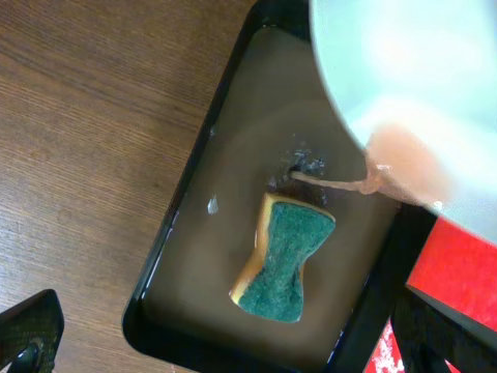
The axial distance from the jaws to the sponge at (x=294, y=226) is 5.6 inches.
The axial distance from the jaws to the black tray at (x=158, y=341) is 4.3 inches.
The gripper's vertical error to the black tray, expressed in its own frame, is 5.9 inches down.
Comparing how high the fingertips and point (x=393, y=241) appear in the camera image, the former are lower.
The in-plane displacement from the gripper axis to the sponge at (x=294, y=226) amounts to 1.9 inches to the right and 2.5 inches down.
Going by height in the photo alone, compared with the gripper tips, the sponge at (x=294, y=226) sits higher.
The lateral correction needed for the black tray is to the left.
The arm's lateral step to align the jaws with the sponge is 1.9 inches to the right.
